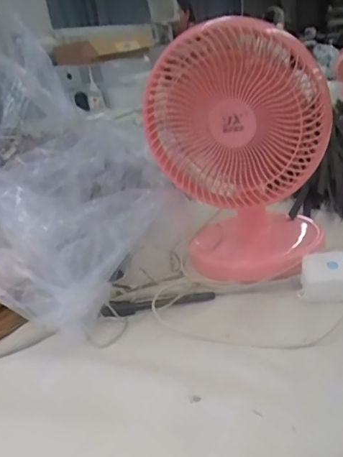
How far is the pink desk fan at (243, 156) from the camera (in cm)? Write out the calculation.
Endpoints: (237, 16), (237, 282)
Real span ≈ 34.0 cm
Apparent span = 282 − 16 = 266 px
Focal length ≈ 470 px
Depth = focal length × real span / apparent span = 470 × 34.0 / 266 = 60.1 cm
